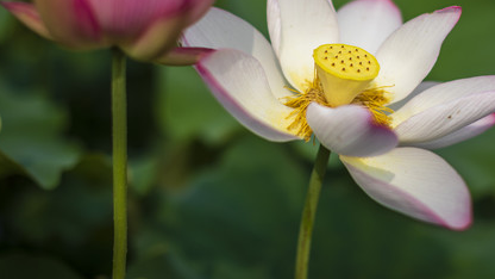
Now find how far the lotus flower @ <353, 88> is from the yellow seed pod @ <344, 72>. (in centimetres) ~1.6 cm
Set the gripper width for the yellow seed pod @ <344, 72>: how wide is it? (in centimetres) That'd be about 3.2 cm.
